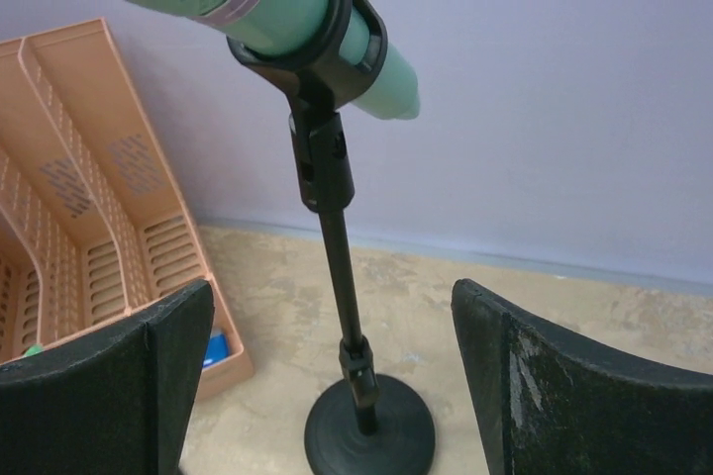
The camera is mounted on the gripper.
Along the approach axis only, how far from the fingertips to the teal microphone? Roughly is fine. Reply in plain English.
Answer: The teal microphone is 4 cm ahead.
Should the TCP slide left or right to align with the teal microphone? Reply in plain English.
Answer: Left, judging by the image.
